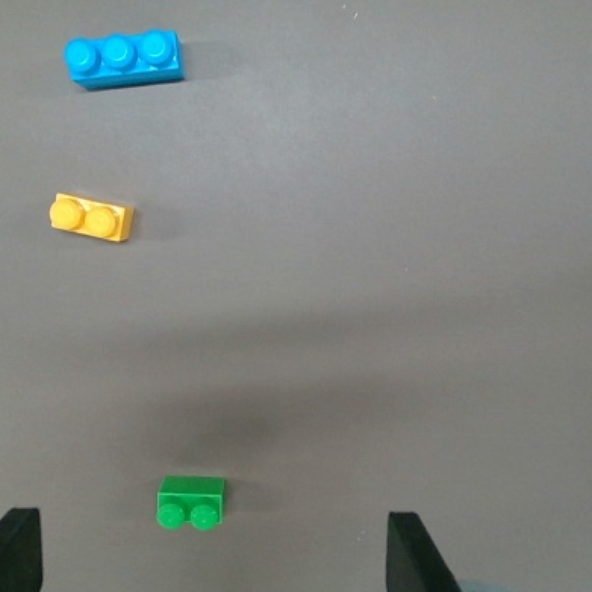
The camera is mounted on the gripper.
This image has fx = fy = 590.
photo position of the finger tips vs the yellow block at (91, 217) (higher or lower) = Lower
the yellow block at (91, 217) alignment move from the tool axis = 13.3 centimeters to the left and 10.5 centimeters up
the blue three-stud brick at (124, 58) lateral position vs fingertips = 9.8 centimeters to the left
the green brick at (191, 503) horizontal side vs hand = Left
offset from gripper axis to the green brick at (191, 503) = 5.1 centimeters to the left and 16.6 centimeters down
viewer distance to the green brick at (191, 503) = 56.4 centimeters
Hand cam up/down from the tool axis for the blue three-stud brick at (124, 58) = Up
